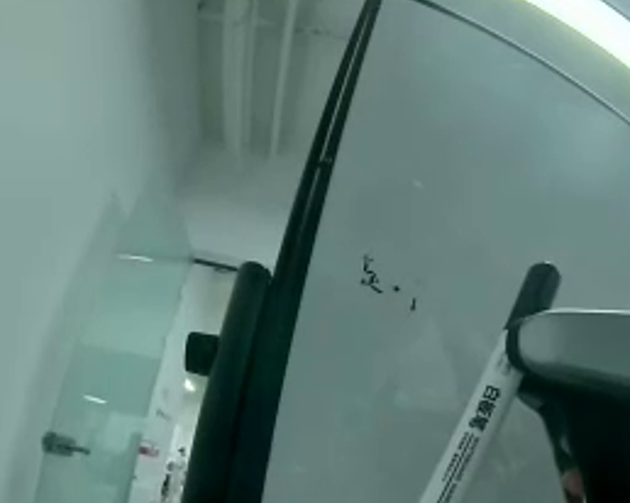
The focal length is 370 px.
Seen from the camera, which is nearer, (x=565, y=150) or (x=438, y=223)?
(x=438, y=223)

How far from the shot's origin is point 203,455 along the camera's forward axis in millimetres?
175

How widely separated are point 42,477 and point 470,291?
1.967 m

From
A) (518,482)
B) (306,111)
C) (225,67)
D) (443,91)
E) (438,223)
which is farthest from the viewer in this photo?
(306,111)

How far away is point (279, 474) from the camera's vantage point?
0.183 meters

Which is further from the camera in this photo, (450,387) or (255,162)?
(255,162)

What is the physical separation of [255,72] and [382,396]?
3.017 meters

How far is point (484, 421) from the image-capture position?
131 millimetres

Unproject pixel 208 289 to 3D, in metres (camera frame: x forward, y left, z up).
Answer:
(2.725, 0.775, -0.251)

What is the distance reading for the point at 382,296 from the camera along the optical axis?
0.263m

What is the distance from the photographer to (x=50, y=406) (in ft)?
4.885

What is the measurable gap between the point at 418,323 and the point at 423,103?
275 mm

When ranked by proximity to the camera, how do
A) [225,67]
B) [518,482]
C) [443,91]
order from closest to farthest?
[518,482] → [443,91] → [225,67]

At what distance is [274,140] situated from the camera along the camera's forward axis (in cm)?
316.2

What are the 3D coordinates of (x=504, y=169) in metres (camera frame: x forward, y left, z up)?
(0.388, -0.200, 0.100)

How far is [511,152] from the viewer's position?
0.412 meters

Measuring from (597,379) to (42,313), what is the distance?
76.37 inches

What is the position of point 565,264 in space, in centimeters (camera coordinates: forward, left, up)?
(33.2, -25.0, 0.2)

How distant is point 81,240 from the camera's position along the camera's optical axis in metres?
1.801

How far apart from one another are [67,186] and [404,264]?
186.3cm

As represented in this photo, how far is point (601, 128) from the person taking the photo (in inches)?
21.80

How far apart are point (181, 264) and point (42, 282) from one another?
4.035 ft

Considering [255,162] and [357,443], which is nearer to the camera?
[357,443]
